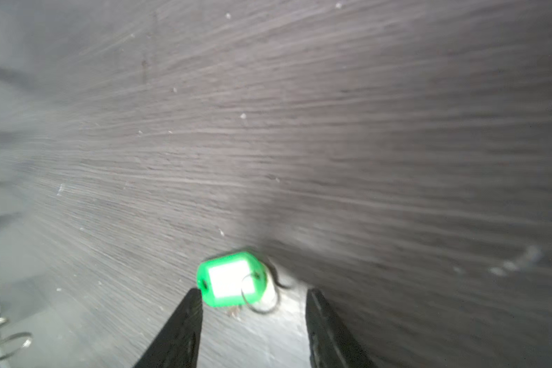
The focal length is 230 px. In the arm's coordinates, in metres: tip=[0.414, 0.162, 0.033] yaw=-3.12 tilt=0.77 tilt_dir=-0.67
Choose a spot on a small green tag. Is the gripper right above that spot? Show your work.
Small green tag: pixel (227, 279)
Spot straight below the gripper: (268, 287)
Error right in the image ≈ -0.021 m
Error up in the image ≈ -0.001 m
Image right, in the arm's axes = (cos(yaw), sin(yaw)) = (cos(-3.12), sin(-3.12)) = (-1.000, -0.022)
Image up, in the arm's axes = (-sin(yaw), cos(yaw)) = (0.022, -1.000)
Move = error right × image right + error up × image up = -0.021 × (-1.000, -0.022) + (-0.001) × (0.022, -1.000) = (0.021, 0.001) m
Goal = tip + move = (0.414, 0.162) + (0.021, 0.001) = (0.435, 0.163) m
Distance to move = √(0.021² + 0.001²) = 0.021 m
Lined up (within 0.02 m)? 0.021 ≥ 0.02, so no
